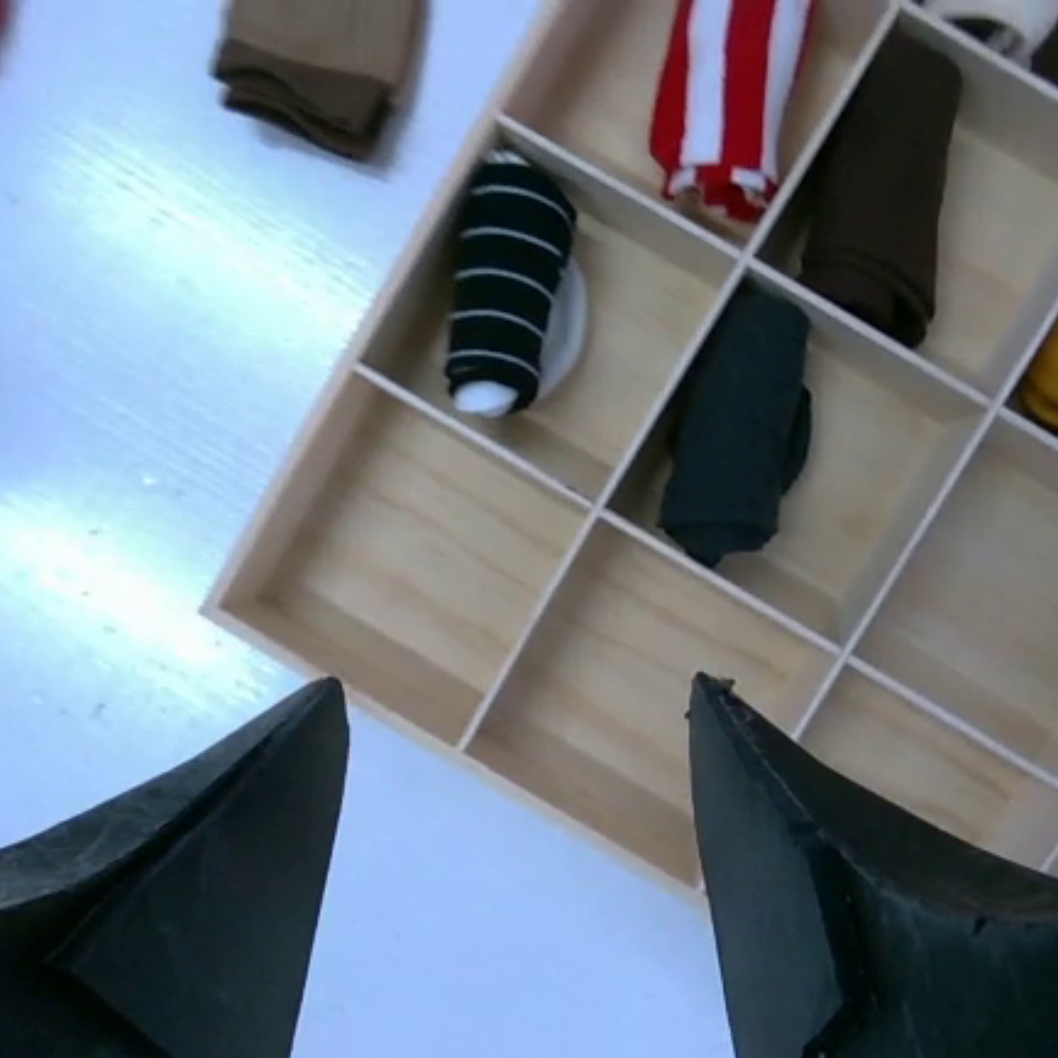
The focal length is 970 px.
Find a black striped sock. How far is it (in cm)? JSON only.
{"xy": [519, 218], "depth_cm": 36.0}
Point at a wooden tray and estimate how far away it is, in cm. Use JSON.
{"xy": [1051, 648], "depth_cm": 40.8}
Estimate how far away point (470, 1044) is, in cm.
43.1
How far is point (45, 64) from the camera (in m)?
0.41
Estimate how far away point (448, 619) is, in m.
0.42
